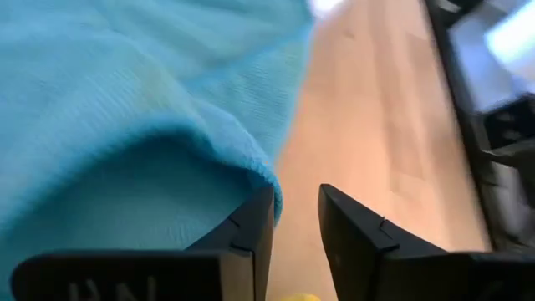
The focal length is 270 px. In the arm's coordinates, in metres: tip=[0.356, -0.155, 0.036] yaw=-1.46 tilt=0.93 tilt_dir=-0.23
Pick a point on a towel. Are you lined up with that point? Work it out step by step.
Towel: at (149, 84)
Going straight down, the gripper lands at: (259, 223)
Offset right in the image ≈ -0.065 m
Offset up in the image ≈ 0.050 m
Image right, in the arm's axes = (cos(yaw), sin(yaw)) = (cos(-1.46), sin(-1.46)) = (0.111, -0.994)
Image up, in the arm's axes = (-sin(yaw), cos(yaw)) = (0.994, 0.111)
Move = offset right × image right + offset up × image up = -0.065 × (0.111, -0.994) + 0.050 × (0.994, 0.111) = (0.042, 0.070) m
New position = tip + move = (0.356, -0.155) + (0.042, 0.070) = (0.398, -0.085) m
Distance to move = √(0.042² + 0.070²) = 0.082 m
Lined up (within 0.02 m)? 0.082 ≥ 0.02, so no
